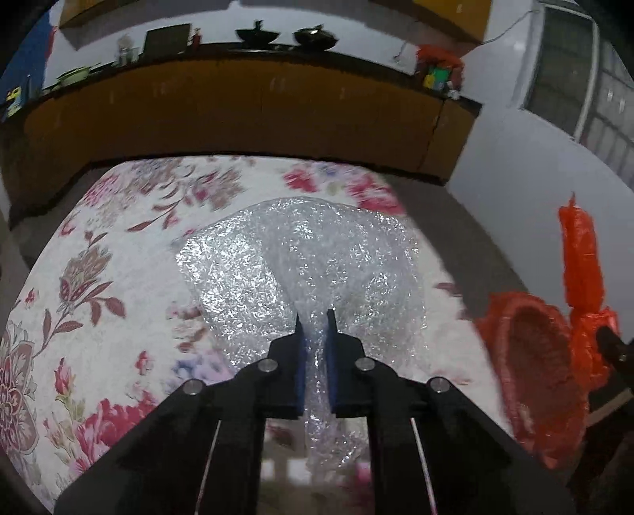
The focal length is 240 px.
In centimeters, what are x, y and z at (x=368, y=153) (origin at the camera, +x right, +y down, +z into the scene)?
(38.6, -76.0, 162.4)

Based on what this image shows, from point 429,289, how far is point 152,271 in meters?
0.291

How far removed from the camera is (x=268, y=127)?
138.2cm

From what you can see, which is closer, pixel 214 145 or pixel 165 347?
pixel 165 347

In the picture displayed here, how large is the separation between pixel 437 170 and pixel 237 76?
1.680 metres

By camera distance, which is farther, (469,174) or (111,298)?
(469,174)

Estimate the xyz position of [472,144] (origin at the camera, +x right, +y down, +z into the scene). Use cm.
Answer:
(128.4, -93.1, 152.5)

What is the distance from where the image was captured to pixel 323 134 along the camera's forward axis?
1.476m

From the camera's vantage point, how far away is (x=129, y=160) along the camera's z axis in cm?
128.5

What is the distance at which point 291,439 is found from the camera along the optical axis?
12.8 centimetres

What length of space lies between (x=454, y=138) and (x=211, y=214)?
2014 millimetres

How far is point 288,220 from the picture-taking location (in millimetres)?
144

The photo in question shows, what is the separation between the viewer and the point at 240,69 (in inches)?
41.97

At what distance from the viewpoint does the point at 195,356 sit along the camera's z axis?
157 millimetres

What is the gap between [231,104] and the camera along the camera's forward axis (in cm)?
122.3

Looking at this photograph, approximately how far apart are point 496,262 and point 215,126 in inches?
79.22

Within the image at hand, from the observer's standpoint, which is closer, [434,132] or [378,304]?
[378,304]
